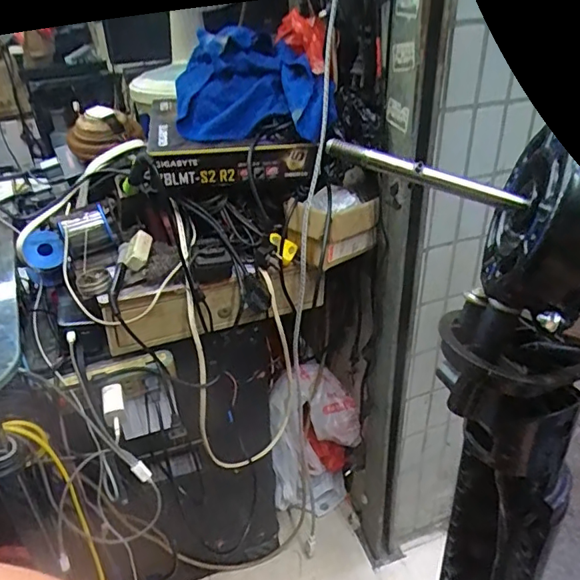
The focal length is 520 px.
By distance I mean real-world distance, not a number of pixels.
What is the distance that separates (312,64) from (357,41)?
0.07m

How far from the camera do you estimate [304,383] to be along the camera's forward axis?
1.09 meters

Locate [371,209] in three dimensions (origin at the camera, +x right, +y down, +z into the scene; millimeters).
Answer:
(118, -117, 758)

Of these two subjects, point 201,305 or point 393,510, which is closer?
point 201,305

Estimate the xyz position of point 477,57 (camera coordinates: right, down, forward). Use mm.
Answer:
(236, -294, 658)

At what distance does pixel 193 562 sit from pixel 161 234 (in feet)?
2.28

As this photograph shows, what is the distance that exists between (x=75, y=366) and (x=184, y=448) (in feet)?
0.91

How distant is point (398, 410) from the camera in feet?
3.09

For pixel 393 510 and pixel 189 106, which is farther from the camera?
pixel 393 510

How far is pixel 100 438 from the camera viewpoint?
69.5 centimetres

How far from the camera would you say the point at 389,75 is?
65.5 cm

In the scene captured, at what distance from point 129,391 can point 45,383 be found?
0.382 feet

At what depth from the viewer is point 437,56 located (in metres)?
0.62

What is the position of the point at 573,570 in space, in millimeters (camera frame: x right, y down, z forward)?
(691, 685, 1275)

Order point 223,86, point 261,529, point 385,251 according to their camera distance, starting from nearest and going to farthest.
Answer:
point 223,86 → point 385,251 → point 261,529

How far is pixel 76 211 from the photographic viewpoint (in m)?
0.78

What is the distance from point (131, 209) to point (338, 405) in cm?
56.8

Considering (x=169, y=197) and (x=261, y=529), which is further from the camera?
(x=261, y=529)

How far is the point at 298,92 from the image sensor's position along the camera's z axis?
68.7 centimetres

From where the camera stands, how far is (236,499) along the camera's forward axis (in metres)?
1.03

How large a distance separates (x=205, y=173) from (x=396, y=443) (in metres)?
0.63

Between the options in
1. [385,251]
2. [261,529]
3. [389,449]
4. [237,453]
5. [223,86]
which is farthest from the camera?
[261,529]

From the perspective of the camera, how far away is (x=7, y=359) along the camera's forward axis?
0.52 m
